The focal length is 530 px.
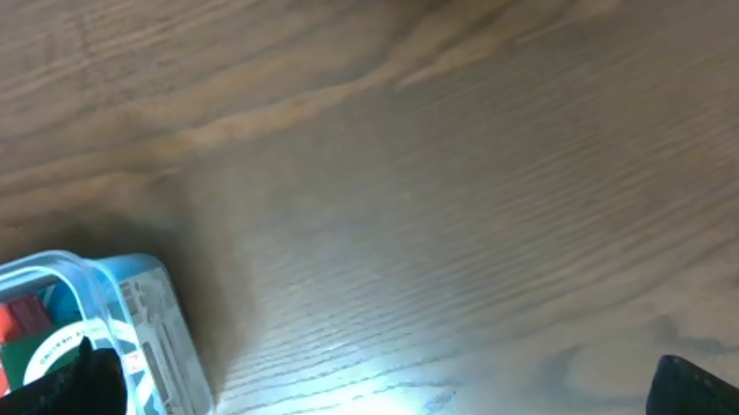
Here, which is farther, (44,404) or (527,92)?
(527,92)

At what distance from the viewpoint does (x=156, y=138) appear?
1.065ft

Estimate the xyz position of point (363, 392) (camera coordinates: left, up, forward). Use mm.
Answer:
(3, -112, 321)

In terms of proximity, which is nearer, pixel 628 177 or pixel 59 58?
pixel 628 177

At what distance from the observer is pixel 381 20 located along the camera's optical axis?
312 millimetres

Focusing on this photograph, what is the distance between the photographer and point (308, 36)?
1.035 ft

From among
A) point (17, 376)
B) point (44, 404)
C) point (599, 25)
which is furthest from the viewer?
point (599, 25)

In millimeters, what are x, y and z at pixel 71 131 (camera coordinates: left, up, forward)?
(182, 47, 328)

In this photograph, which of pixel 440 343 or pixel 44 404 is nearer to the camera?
pixel 44 404

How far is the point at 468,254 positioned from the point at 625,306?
0.097 m

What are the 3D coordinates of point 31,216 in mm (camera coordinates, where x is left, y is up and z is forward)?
(208, -5, 331)

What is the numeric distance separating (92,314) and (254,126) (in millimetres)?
135

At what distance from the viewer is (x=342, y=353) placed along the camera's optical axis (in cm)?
32.1

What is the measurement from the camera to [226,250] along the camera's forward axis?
12.75 inches

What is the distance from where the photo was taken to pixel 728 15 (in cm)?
29.7

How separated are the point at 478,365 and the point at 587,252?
0.306 feet

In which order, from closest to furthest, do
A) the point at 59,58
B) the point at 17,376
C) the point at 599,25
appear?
the point at 17,376, the point at 599,25, the point at 59,58

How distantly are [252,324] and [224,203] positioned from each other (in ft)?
0.247

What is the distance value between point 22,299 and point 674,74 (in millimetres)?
375

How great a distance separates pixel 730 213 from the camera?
30.1 cm

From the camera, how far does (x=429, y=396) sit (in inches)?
12.53

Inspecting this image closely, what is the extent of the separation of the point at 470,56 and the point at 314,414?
0.767 feet

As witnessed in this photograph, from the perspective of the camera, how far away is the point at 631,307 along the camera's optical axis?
12.11 inches
